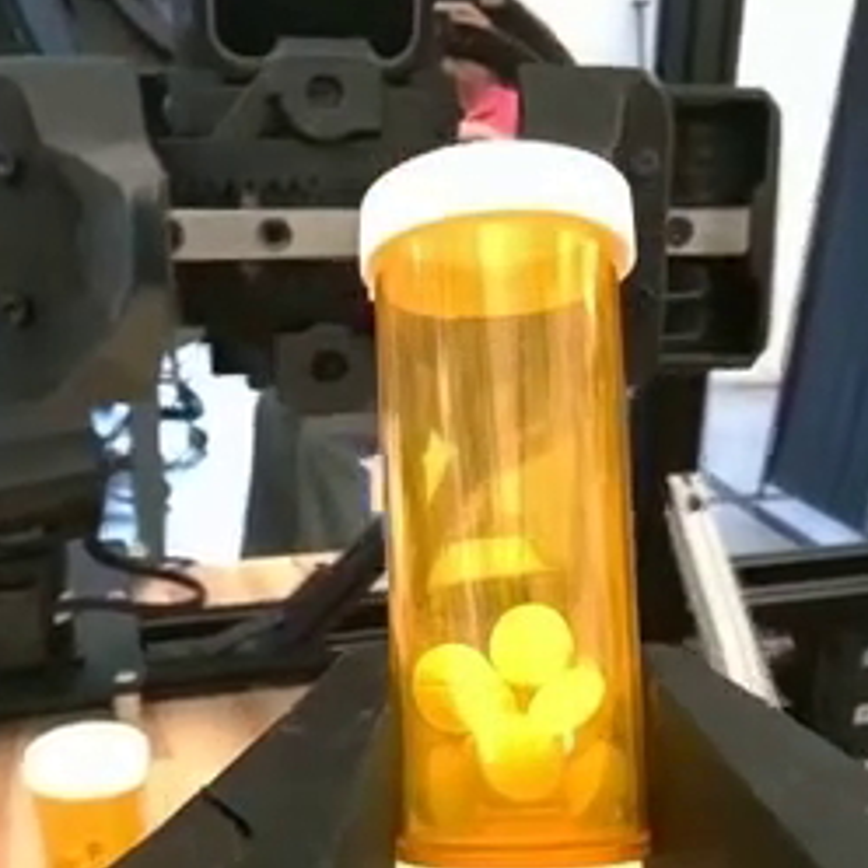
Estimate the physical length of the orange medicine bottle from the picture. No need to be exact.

About 6 cm, I think.

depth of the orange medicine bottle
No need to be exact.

Roughly 10 cm from the viewpoint.

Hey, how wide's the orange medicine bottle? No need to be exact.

The orange medicine bottle: about 2 cm.

